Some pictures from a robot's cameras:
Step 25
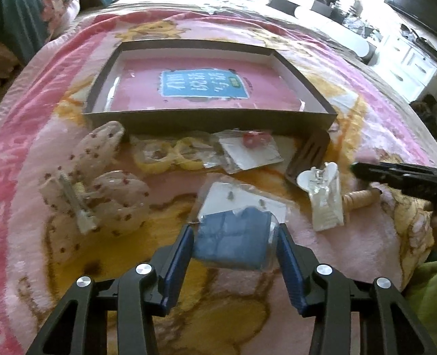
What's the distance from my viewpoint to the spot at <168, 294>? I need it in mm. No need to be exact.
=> The depth is 67 millimeters.
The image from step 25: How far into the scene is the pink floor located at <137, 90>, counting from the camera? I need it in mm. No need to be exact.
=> It's roughly 254 millimeters from the lens.
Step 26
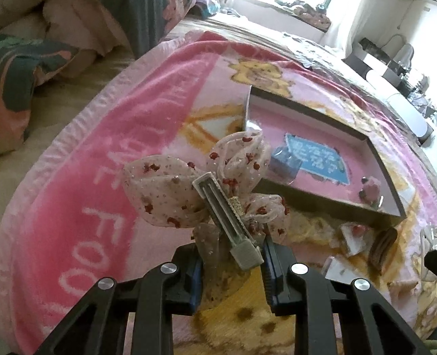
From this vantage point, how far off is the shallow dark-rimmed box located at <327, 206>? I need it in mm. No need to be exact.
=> About 225 millimeters.
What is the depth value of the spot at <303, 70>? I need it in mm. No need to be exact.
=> Looks like 655 millimeters.
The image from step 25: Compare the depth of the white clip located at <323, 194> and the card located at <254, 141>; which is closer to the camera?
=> Going with the white clip.
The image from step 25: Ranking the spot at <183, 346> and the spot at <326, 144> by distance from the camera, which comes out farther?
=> The farther one is the spot at <326, 144>.
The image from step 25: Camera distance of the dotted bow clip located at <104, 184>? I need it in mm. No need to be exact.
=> Estimated at 122 millimeters.
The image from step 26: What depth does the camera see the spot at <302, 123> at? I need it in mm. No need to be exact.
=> 389 millimeters or so.
